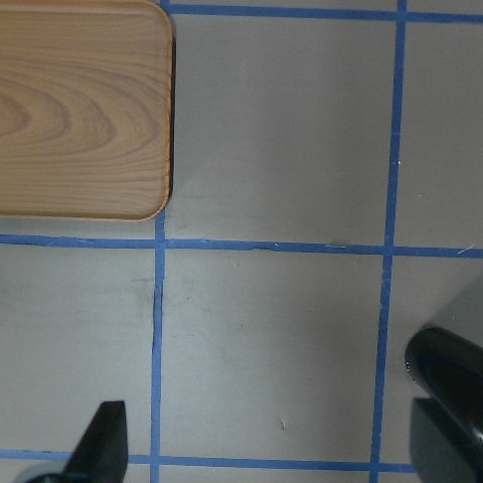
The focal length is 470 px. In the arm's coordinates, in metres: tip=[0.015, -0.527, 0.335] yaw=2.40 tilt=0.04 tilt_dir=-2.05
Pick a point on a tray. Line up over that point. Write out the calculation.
Tray: at (34, 107)
Going straight down, the gripper lands at: (244, 276)
Gap right in the image ≈ -0.217 m
Gap up in the image ≈ 0.179 m
Image right, in the arm's axes = (cos(yaw), sin(yaw)) = (cos(2.40), sin(2.40)) = (-0.737, 0.675)
Image up, in the arm's axes = (-sin(yaw), cos(yaw)) = (-0.675, -0.737)
Move = gap right * image right + gap up * image up = -0.217 * (-0.737, 0.675) + 0.179 * (-0.675, -0.737) = (0.039, -0.278) m
Goal = tip + move = (0.015, -0.527) + (0.039, -0.278) = (0.054, -0.805) m
Length of the move = sqrt(0.039^2 + (-0.278)^2) = 0.281 m
Lined up before moving (within 0.02 m)? 0.281 >= 0.02, so no
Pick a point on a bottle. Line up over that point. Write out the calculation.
Bottle: at (478, 397)
Going straight down, the gripper lands at: (244, 276)
Gap right in the image ≈ 0.180 m
Gap up in the image ≈ -0.078 m
Image right, in the arm's axes = (cos(yaw), sin(yaw)) = (cos(2.40), sin(2.40)) = (-0.737, 0.675)
Image up, in the arm's axes = (-sin(yaw), cos(yaw)) = (-0.675, -0.737)
Move = gap right * image right + gap up * image up = 0.180 * (-0.737, 0.675) + (-0.078) * (-0.675, -0.737) = (-0.080, 0.179) m
Goal = tip + move = (0.015, -0.527) + (-0.080, 0.179) = (-0.065, -0.348) m
Length of the move = sqrt((-0.080)^2 + 0.179^2) = 0.196 m
Lined up before moving (within 0.02 m)? 0.196 >= 0.02, so no
